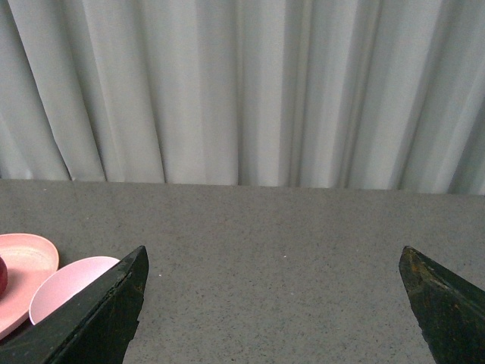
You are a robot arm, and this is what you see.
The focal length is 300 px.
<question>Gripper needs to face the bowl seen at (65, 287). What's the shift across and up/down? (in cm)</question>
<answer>25.9 to the left, 26.6 down</answer>
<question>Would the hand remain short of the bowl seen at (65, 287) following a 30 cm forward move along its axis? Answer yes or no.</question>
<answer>No</answer>
